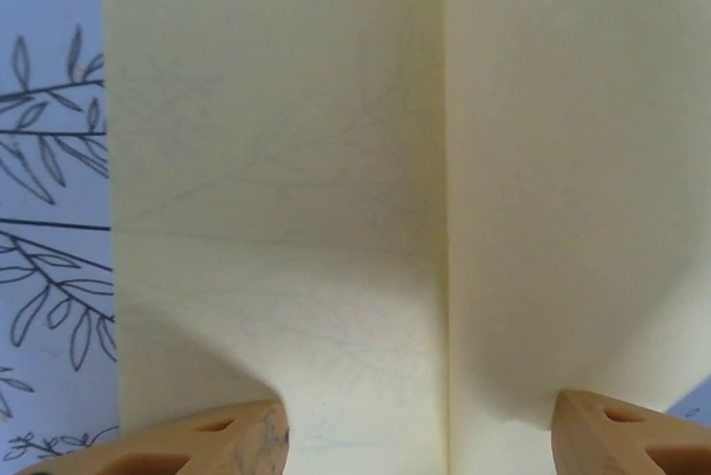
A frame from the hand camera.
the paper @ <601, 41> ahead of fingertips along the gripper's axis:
0.02 metres
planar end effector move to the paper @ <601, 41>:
right 0.03 metres, up 0.06 metres
